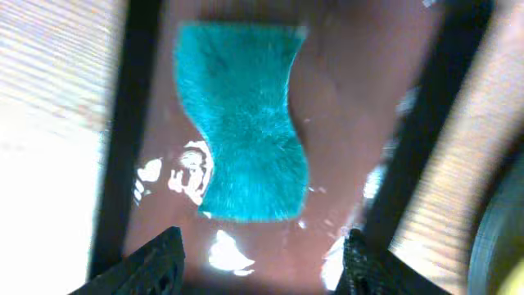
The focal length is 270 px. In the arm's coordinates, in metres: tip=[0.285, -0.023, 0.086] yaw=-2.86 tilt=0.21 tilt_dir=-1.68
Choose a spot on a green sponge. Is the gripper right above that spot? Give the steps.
Green sponge: at (251, 123)
Spot straight below the gripper: (252, 159)
Offset right in the picture ~ -0.001 m
Offset up in the picture ~ 0.027 m
Picture right, in the arm's axes = (cos(yaw), sin(yaw)) = (cos(-2.86), sin(-2.86)) = (-0.961, -0.278)
Picture up, in the arm's axes = (-sin(yaw), cos(yaw)) = (0.278, -0.961)
Move = offset right * picture right + offset up * picture up = -0.001 * (-0.961, -0.278) + 0.027 * (0.278, -0.961) = (0.008, -0.026) m
Goal = tip + move = (0.285, -0.023) + (0.008, -0.026) = (0.293, -0.049) m
Length of the move = sqrt(0.008**2 + (-0.026)**2) = 0.027 m
Lined up (within 0.02 m)? 0.027 >= 0.02, so no
